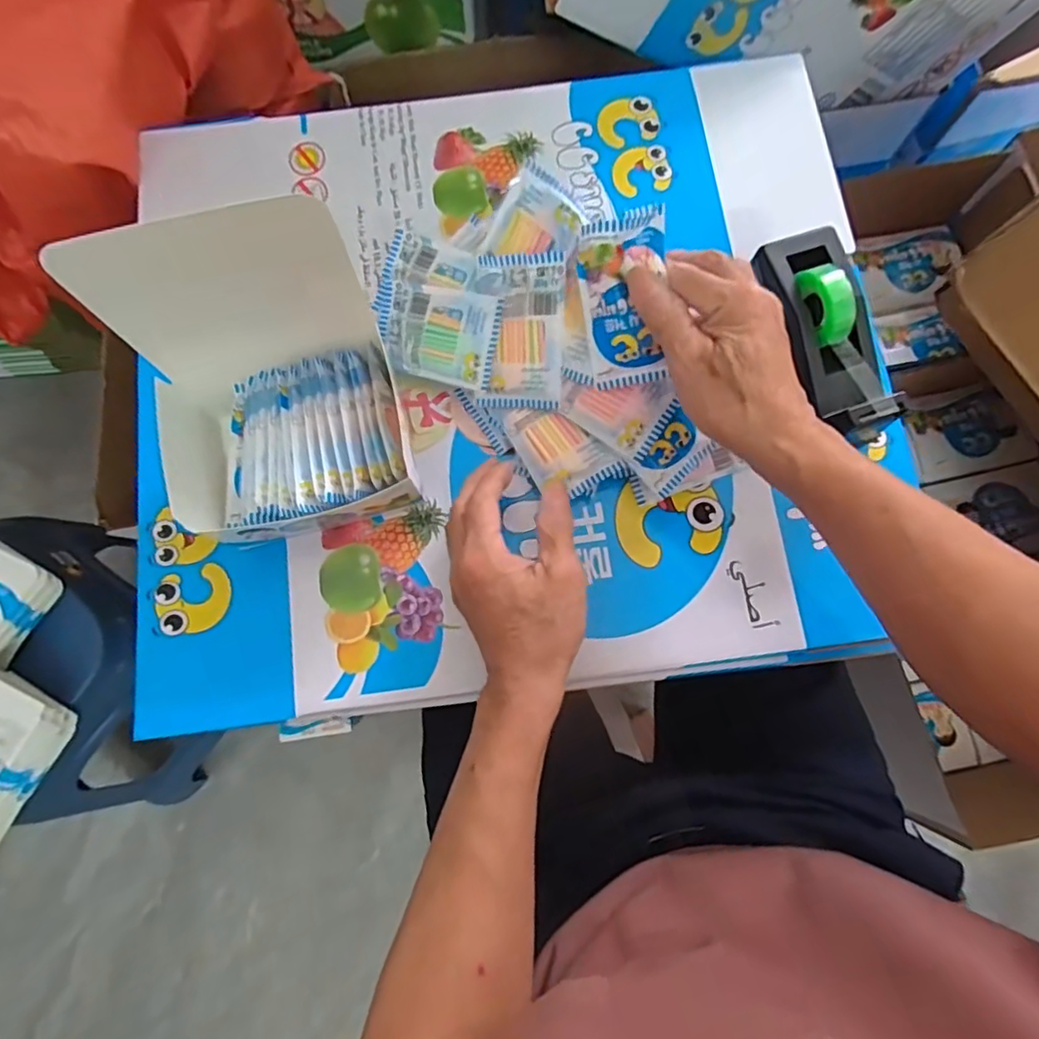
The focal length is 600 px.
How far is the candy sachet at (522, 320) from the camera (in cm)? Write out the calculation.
Opposite edges: (523, 254), (518, 408)
Actual size ≈ 10.8 cm
Apparent size = √((523 - 518)² + (408 - 254)²) = 154 px
Distance = focal length × actual size / apparent size = 600 × 10.8 / 154 = 42.1 cm
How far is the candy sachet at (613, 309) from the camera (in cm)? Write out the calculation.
Opposite edges: (622, 213), (623, 386)
Actual size ≈ 10.9 cm
Apparent size = √((623 - 622)² + (386 - 213)²) = 173 px
Distance = focal length × actual size / apparent size = 600 × 10.9 / 173 = 37.8 cm
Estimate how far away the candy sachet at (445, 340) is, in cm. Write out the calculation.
Opposite edges: (375, 309), (499, 330)
Actual size ≈ 9.3 cm
Apparent size = √((499 - 375)² + (330 - 309)²) = 126 px
Distance = focal length × actual size / apparent size = 600 × 9.3 / 126 = 44.3 cm
